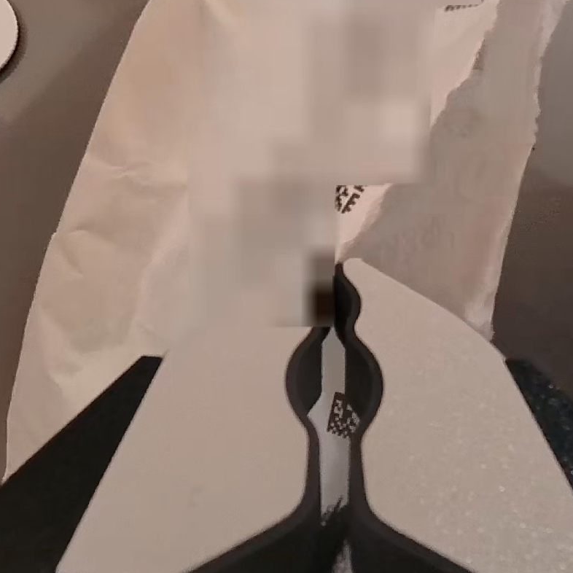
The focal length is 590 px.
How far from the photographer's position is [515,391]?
0.087 metres

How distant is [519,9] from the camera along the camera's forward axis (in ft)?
0.483

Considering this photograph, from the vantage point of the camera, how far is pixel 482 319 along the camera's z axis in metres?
0.147

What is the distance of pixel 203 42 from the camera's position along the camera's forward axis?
0.706ft

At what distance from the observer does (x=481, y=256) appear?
0.470ft

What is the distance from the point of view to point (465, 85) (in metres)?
0.146

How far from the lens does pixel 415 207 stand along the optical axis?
14.1cm
